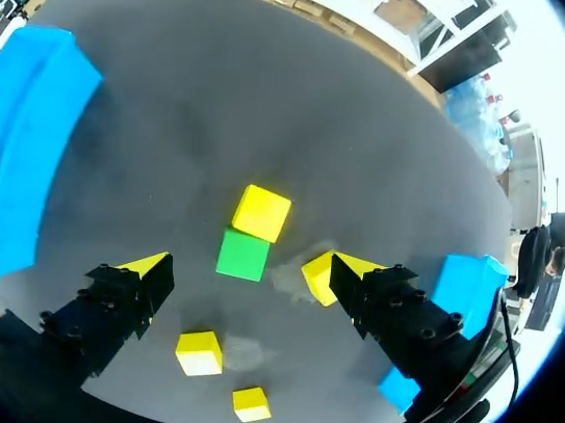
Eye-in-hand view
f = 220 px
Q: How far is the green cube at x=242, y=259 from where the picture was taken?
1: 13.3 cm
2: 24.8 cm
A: 1: 13.3 cm
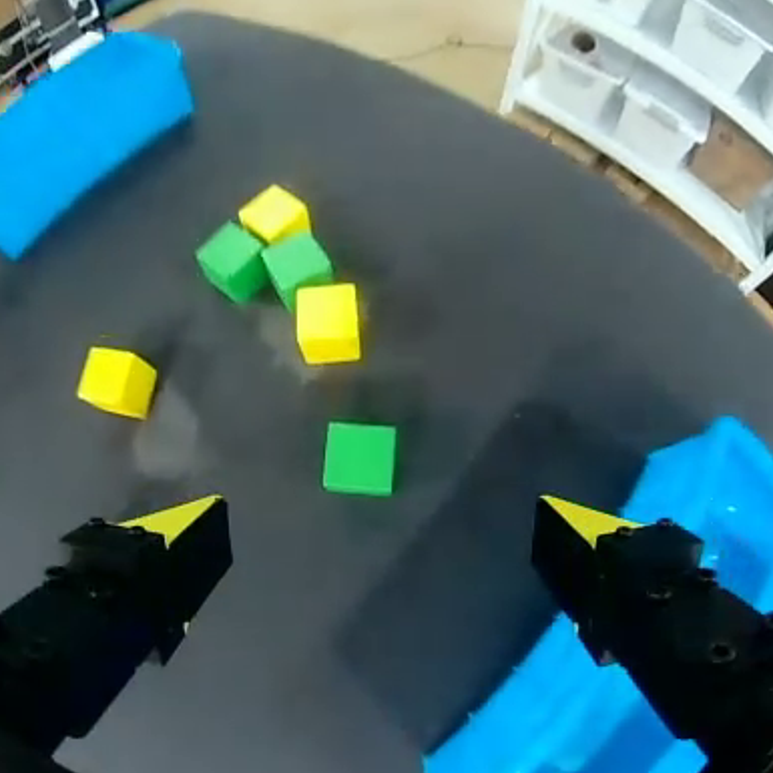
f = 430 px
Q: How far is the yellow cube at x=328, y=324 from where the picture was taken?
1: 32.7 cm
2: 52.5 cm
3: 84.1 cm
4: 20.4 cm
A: 4: 20.4 cm
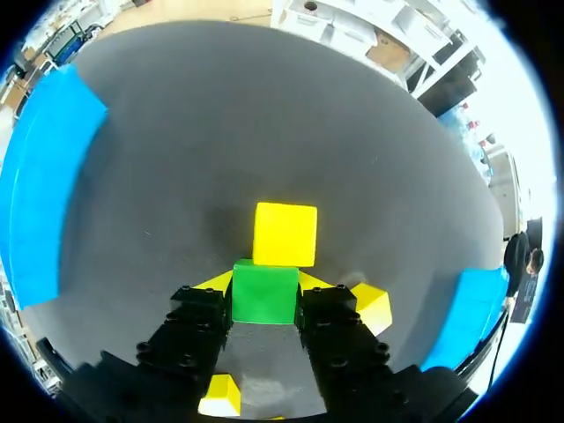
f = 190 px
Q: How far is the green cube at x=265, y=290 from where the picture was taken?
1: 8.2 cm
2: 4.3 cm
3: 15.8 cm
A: 1: 8.2 cm
